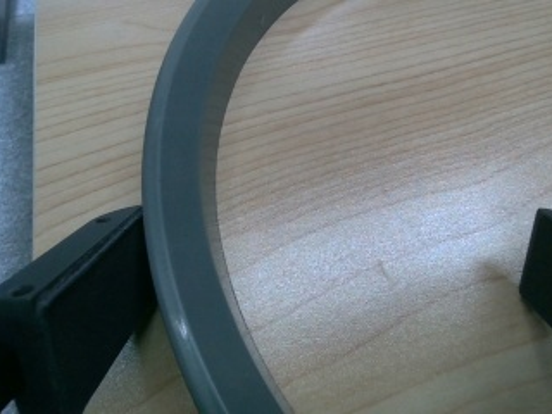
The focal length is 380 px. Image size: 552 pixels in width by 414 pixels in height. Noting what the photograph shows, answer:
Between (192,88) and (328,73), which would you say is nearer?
(192,88)

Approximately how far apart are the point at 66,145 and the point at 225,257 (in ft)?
0.21

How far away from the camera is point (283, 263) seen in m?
0.10

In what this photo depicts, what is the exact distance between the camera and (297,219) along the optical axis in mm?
107

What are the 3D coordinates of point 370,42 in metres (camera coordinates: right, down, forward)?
(0.035, -0.060, 0.135)

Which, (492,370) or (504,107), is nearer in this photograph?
(492,370)

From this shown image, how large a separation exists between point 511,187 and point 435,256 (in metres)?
0.03

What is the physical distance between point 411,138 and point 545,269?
0.06m

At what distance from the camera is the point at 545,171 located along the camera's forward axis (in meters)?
0.11

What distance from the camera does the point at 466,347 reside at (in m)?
0.09

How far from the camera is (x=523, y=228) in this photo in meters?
0.10

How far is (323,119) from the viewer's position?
12.1cm

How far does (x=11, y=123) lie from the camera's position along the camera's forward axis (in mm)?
931

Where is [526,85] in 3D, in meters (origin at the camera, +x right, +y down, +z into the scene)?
(0.087, -0.042, 0.122)

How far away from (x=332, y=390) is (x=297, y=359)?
1.1cm

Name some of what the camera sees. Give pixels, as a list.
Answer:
- ring (176, 214)

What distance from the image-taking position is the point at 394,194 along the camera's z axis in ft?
0.35

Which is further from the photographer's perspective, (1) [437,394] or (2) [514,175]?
(2) [514,175]
